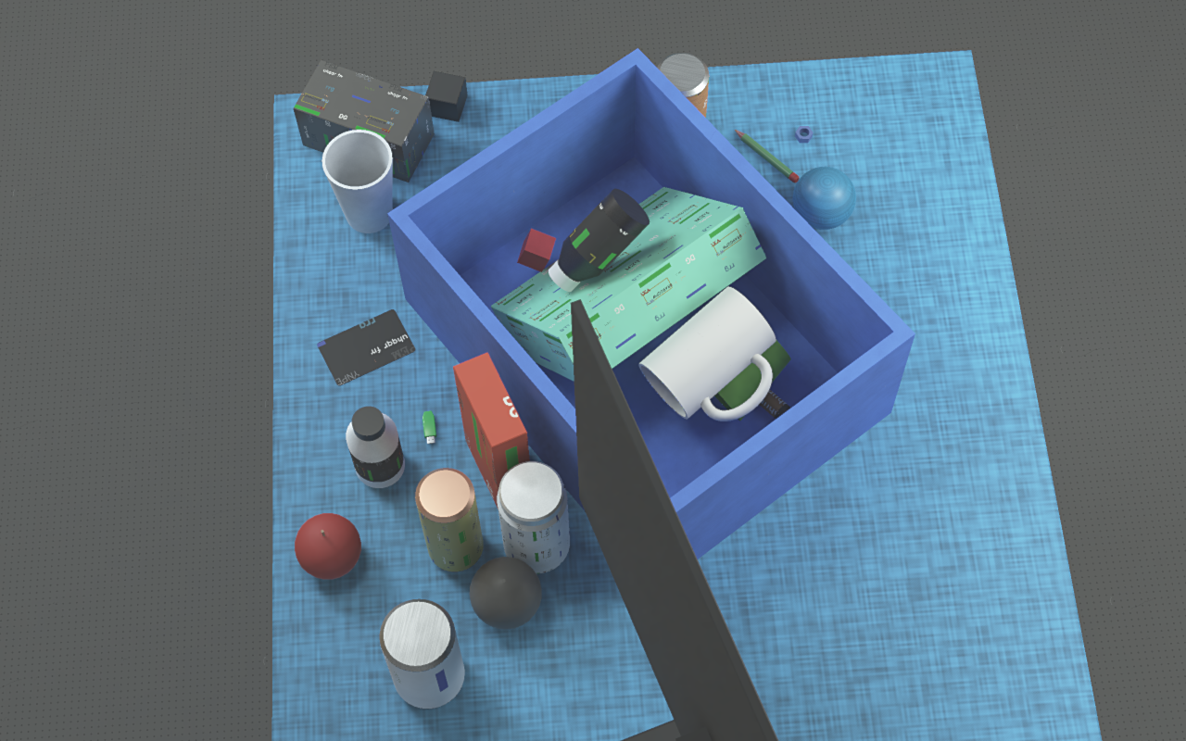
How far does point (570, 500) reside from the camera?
1859 millimetres

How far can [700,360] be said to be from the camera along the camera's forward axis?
1.771 m

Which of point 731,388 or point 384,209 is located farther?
point 384,209

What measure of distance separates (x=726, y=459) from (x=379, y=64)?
1447 millimetres

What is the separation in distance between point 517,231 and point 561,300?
0.169m

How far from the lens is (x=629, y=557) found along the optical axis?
1.561m

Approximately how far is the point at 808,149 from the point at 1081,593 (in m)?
0.865

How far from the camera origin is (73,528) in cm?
262.5

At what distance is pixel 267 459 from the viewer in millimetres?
2667

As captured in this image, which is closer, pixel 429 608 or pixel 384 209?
pixel 429 608

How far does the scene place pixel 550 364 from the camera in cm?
184.2

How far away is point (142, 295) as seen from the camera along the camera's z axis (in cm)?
278.2

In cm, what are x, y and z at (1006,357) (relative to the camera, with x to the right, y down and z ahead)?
(41.2, -1.3, 192.1)

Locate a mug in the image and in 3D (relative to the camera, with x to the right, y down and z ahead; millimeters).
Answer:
(712, 357), at (109, -12, 1772)

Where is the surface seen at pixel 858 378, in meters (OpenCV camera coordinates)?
(0.238, 0.007, 1.730)

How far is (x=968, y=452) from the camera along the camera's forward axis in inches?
73.87

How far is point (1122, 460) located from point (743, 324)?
106.7 cm

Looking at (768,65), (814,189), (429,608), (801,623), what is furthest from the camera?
(768,65)

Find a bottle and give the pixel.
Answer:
[599,240]
